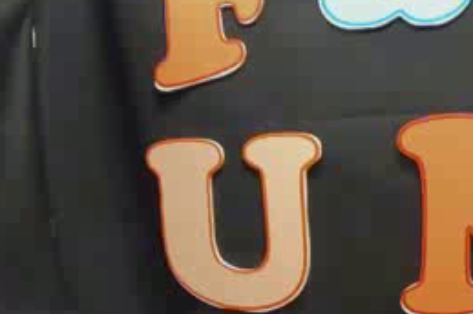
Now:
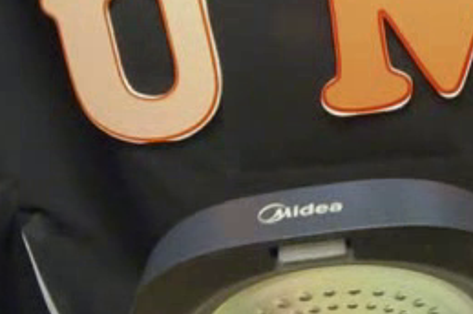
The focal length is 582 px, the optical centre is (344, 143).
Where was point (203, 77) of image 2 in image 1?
[292, 262]
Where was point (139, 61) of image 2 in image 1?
[233, 234]
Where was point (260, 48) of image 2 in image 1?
[351, 244]
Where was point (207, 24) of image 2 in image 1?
[304, 214]
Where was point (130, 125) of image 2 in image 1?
[214, 290]
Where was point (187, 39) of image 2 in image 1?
[283, 224]
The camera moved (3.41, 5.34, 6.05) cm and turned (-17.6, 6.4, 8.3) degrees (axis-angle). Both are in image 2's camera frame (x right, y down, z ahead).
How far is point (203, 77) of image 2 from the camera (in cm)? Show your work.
Match in image 1: (292, 262)
Lens distortion: too large to triangulate
Depth ≈ 80.8 cm
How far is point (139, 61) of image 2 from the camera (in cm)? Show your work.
Match in image 1: (233, 234)
Lens distortion: too large to triangulate
Depth ≈ 82.3 cm
